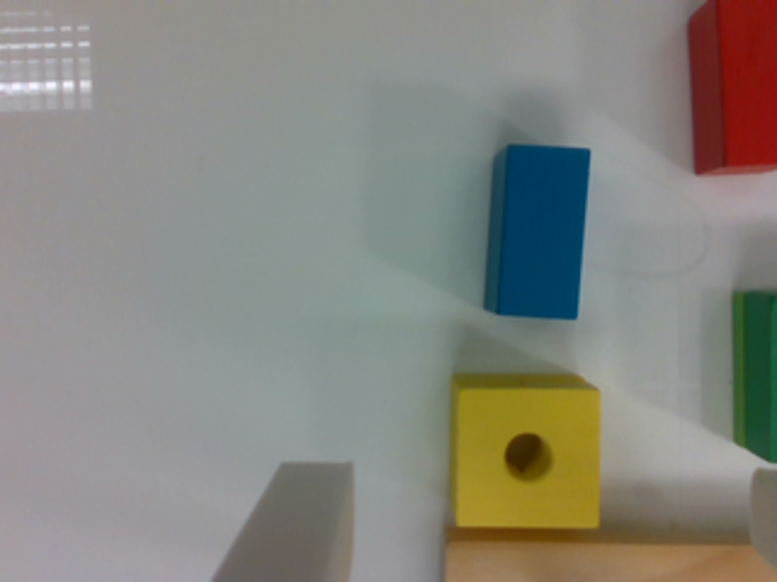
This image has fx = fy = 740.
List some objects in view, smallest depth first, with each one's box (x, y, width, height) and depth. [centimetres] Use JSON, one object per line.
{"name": "red block", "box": [690, 0, 87, 175], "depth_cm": 25.7}
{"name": "blue rectangular block", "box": [486, 146, 104, 174], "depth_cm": 26.1}
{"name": "light wooden block", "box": [444, 529, 333, 53], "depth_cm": 27.8}
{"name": "yellow block with hole", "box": [452, 373, 148, 156], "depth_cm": 28.6}

